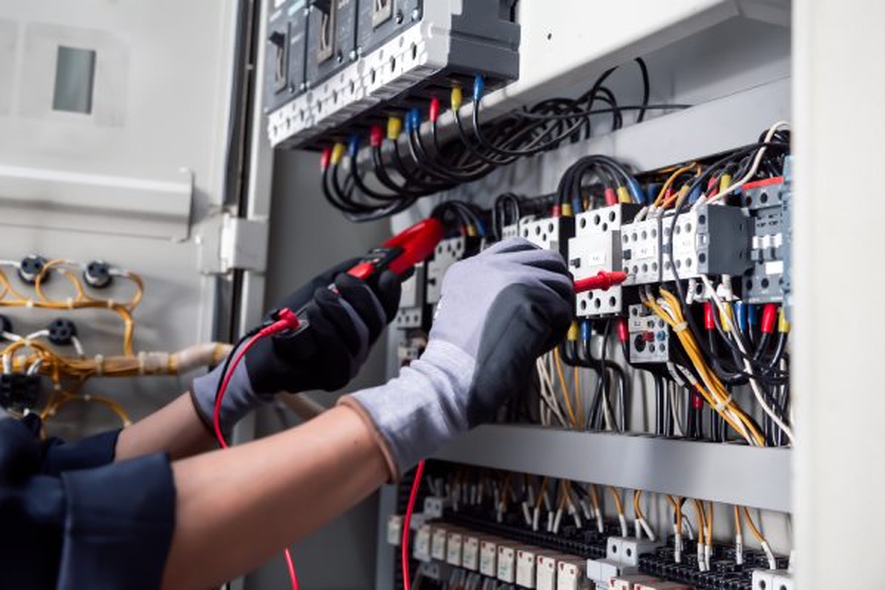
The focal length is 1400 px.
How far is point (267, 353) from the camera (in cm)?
132.8
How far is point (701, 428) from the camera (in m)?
1.251
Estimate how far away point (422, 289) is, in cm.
154.2
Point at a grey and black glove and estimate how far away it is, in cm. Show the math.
Location: (472, 351)
Opposite edges: (387, 457), (555, 254)
Size in pixels = sqrt((555 - 387)**2 + (457 - 254)**2) = 264 px
Actual size ~ 20.0 cm
Depth = focal length * actual size / size in pixels = 1400 * 20.0 / 264 = 106.1 cm
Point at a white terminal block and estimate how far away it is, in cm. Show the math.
Location: (642, 251)
Opposite edges: (642, 221), (642, 283)
Size in pixels = 283 - 221 = 62 px
Actual size ~ 5.3 cm
Depth = focal length * actual size / size in pixels = 1400 * 5.3 / 62 = 119.7 cm
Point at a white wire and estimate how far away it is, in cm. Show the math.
Location: (747, 363)
Opposite edges: (702, 275), (791, 443)
Size in pixels = sqrt((791 - 702)**2 + (443 - 275)**2) = 190 px
Actual size ~ 15.6 cm
Depth = focal length * actual size / size in pixels = 1400 * 15.6 / 190 = 114.9 cm
